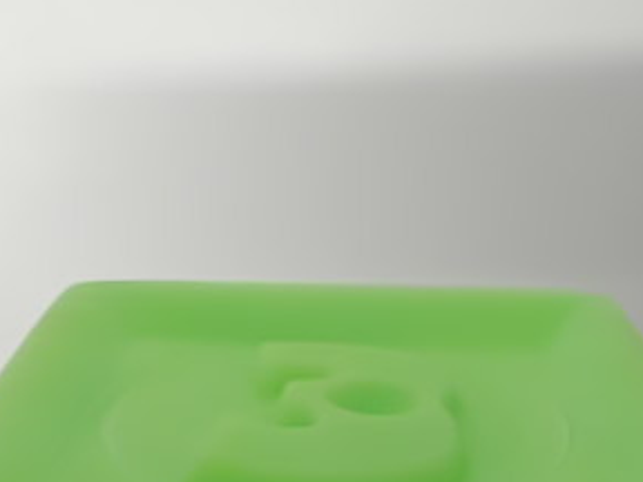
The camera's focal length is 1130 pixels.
Depth estimate for pixel (186, 257), please.

Estimated at 230 mm.

From this vantage point, how far off is pixel (94, 268)?

The depth is 231 mm.

Pixel (186, 257) to pixel (329, 248), how far?

My estimate is 29 mm.

